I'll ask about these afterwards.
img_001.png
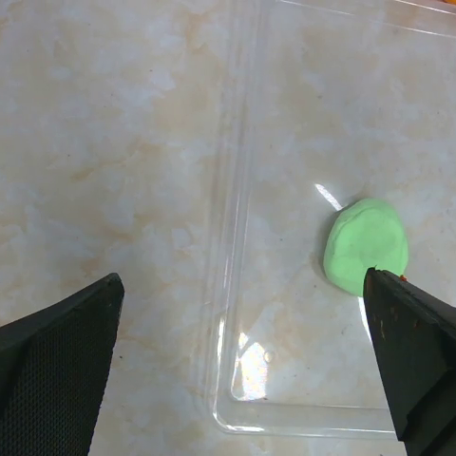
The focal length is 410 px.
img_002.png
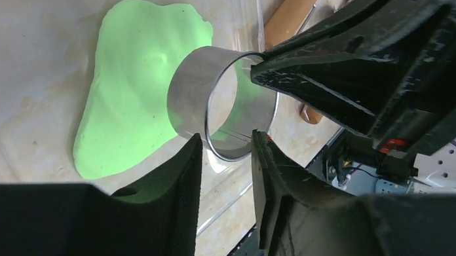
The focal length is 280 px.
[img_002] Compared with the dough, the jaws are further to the right in the image.
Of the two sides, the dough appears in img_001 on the right.
